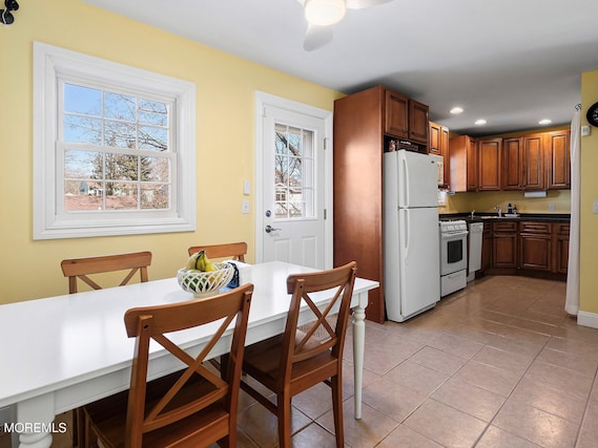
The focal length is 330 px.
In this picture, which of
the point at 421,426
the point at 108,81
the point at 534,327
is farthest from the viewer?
the point at 534,327

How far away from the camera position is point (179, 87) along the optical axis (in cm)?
245

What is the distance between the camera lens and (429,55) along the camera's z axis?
278 cm

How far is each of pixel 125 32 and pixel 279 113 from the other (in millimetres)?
1349

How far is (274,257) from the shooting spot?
10.2ft

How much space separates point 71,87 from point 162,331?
1989 millimetres

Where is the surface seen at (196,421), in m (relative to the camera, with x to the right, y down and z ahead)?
(-0.34, 0.66, 1.09)

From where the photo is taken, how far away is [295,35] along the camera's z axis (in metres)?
2.45

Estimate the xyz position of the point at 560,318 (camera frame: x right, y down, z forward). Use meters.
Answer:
(2.64, 0.95, 3.33)

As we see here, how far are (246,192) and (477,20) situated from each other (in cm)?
212

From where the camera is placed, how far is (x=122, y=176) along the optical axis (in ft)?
7.64

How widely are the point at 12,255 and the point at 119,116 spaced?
43.0 inches

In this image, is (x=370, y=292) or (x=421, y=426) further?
(x=370, y=292)

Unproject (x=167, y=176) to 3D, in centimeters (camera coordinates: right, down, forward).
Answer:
(-101, -36, 252)

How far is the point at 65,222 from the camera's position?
2.03 meters

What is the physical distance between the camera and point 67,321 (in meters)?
1.22

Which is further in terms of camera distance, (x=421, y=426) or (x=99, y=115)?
(x=99, y=115)

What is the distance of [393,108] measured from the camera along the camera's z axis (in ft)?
10.9

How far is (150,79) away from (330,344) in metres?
2.13

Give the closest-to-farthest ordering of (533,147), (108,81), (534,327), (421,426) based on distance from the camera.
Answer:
(421,426)
(108,81)
(534,327)
(533,147)

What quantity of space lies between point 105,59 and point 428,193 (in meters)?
3.05

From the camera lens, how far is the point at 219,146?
2692 millimetres

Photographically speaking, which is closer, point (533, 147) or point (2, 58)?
point (2, 58)
